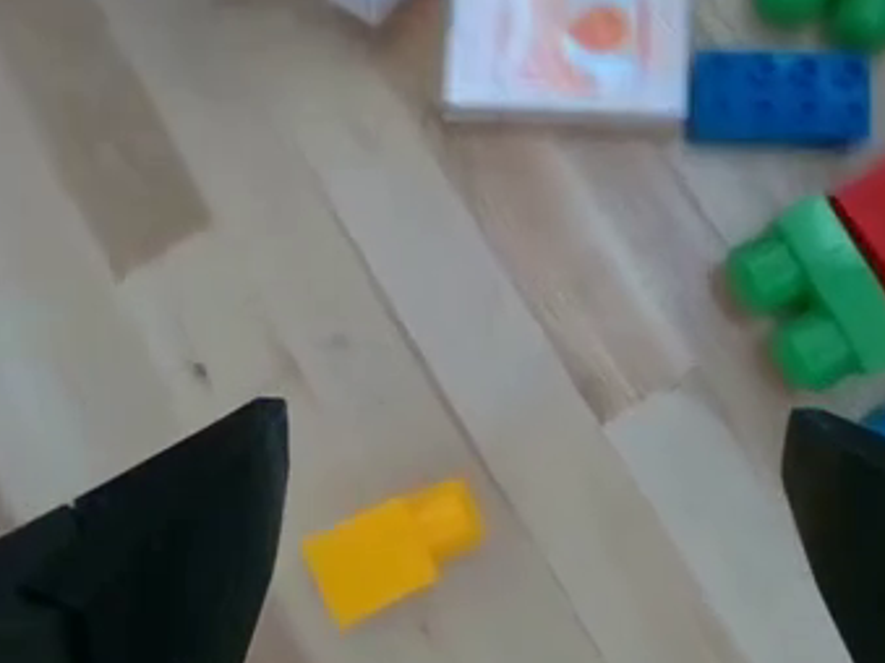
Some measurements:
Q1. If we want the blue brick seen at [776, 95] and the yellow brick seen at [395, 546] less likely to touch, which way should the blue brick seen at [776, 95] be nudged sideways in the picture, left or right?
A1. right

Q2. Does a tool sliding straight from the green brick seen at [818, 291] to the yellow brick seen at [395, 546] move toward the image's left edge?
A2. yes

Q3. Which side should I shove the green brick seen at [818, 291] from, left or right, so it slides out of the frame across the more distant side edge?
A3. right

